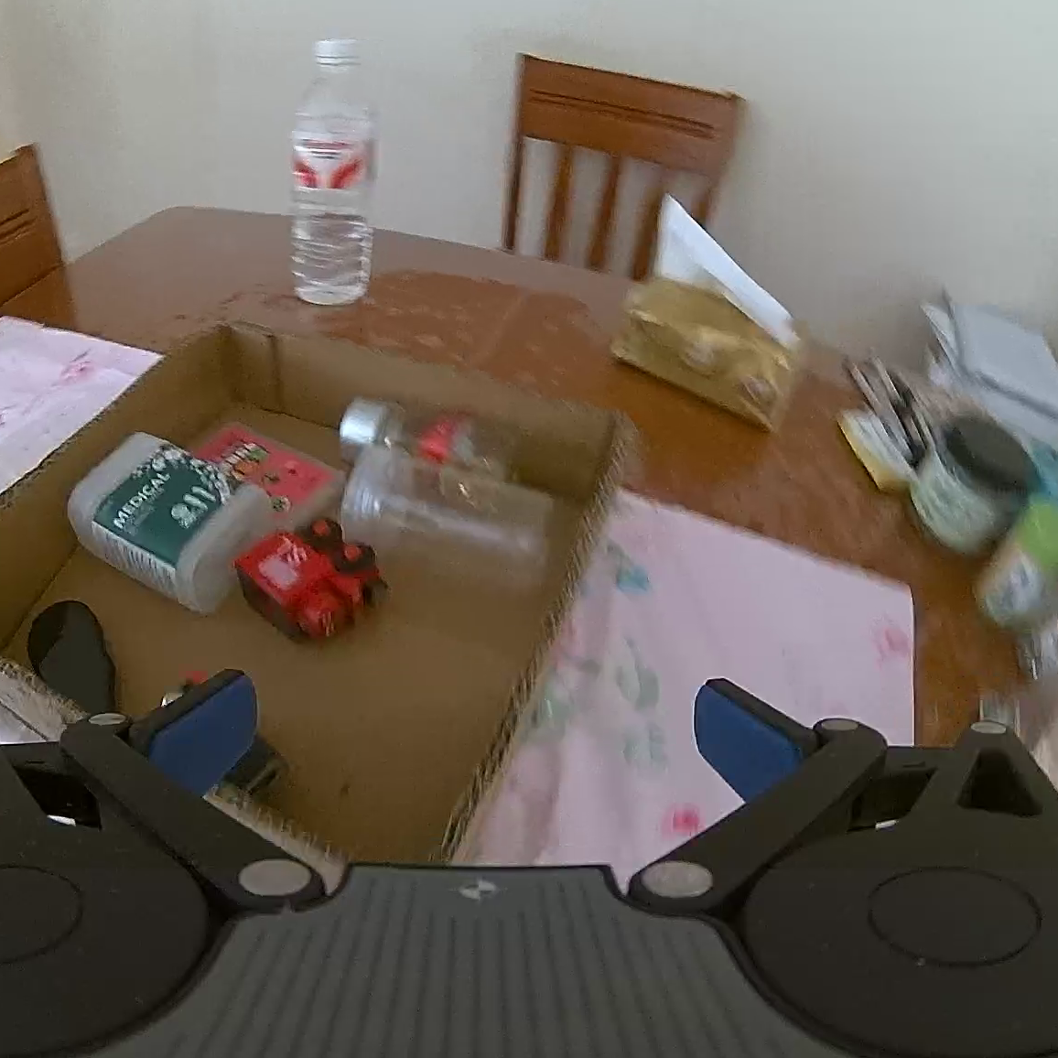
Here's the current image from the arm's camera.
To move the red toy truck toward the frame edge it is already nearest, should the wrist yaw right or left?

right

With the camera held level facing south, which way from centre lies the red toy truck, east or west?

east

